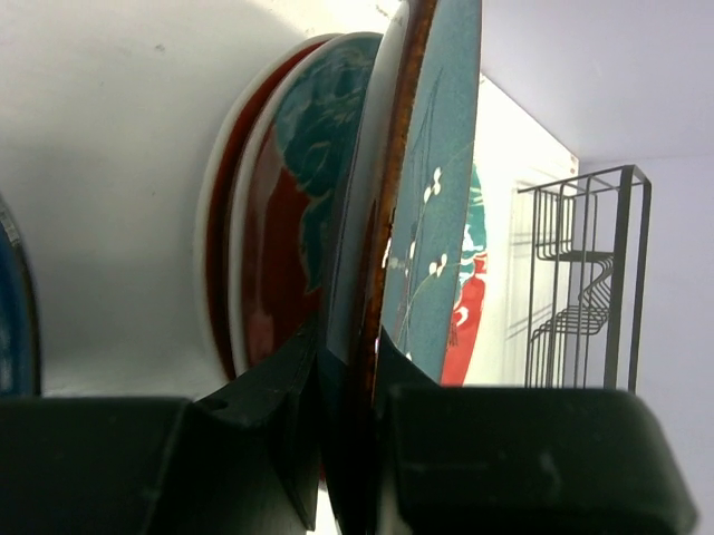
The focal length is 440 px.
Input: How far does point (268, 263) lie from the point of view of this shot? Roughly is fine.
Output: around 157 millimetres
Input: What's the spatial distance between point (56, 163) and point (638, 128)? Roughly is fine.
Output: around 628 millimetres
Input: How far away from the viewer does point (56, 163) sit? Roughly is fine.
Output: around 135 millimetres
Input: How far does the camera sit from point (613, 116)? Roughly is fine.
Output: around 499 millimetres
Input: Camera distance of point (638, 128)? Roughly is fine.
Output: around 548 millimetres
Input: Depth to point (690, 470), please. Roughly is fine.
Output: around 704 millimetres
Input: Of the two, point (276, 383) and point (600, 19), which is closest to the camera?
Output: point (276, 383)
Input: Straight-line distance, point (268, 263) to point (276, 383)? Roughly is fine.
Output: around 78 millimetres
